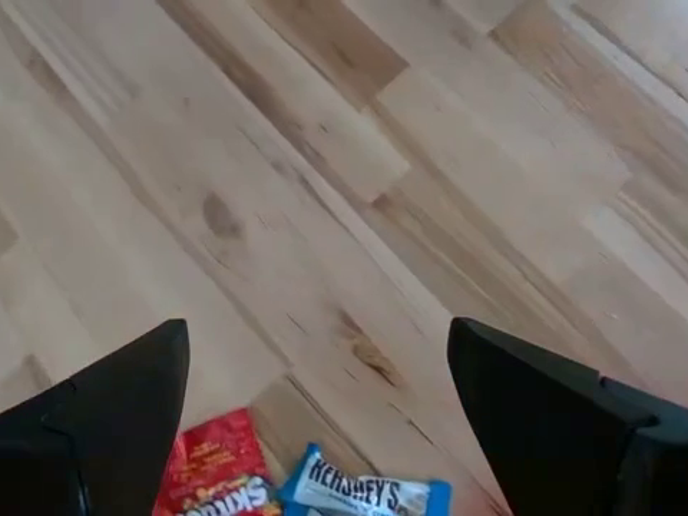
If the red packet at column 222, row 480 is towed to the left on screen, is it being pulled toward the blue-and-white packet at column 366, row 493?
(a) yes
(b) no
b
Which edge of the image, left or right, is the red packet at column 222, row 480 closer to than the gripper is?
(a) left
(b) right
a
